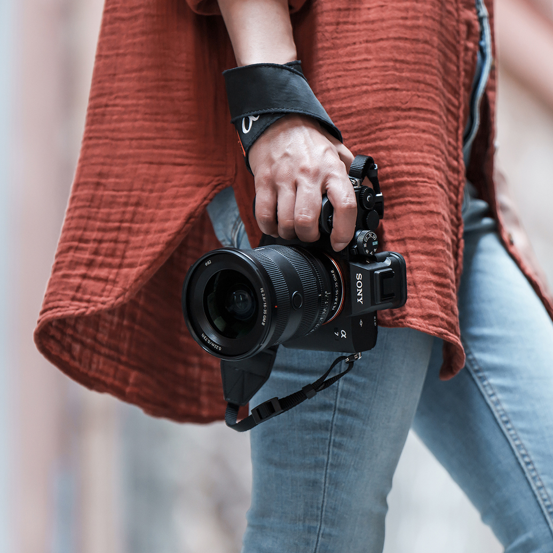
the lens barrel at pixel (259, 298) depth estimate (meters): 0.551
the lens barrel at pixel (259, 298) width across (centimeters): 6.2
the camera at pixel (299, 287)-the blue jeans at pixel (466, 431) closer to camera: camera
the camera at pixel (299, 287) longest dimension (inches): 5.6
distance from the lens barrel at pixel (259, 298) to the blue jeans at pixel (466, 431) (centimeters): 25.1
